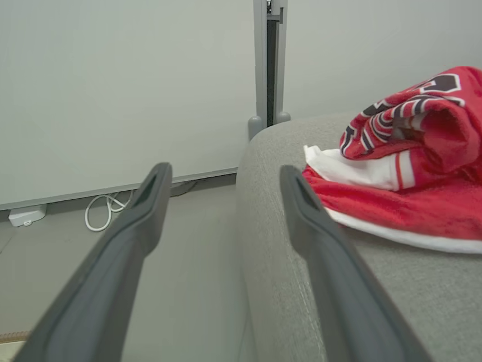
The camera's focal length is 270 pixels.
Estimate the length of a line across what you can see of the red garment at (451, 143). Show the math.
Physical size ≈ 14.5 cm
Edge pixels: (443, 250), (458, 67)
Apparent size = √((458 - 443)² + (250 - 67)²) = 184 px
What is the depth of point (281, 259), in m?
0.27
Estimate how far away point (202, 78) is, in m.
0.66
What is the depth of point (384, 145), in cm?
24.1
